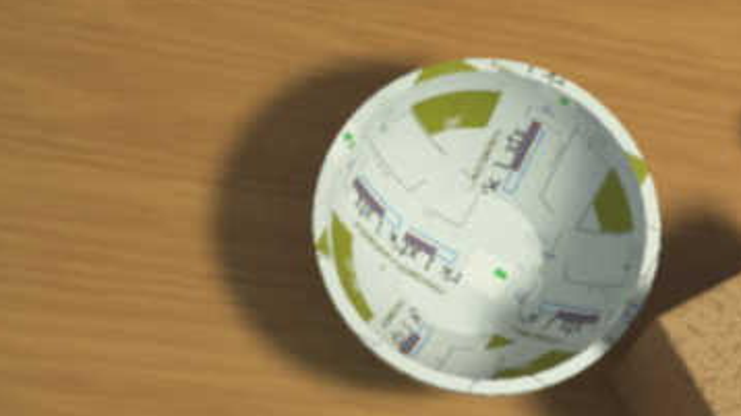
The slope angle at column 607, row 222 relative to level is 64°.
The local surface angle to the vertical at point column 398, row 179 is 35°.
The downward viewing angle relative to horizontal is 74°.
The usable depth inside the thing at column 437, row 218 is 5 cm.
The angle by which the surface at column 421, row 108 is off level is 73°.
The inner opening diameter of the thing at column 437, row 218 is 10 cm.
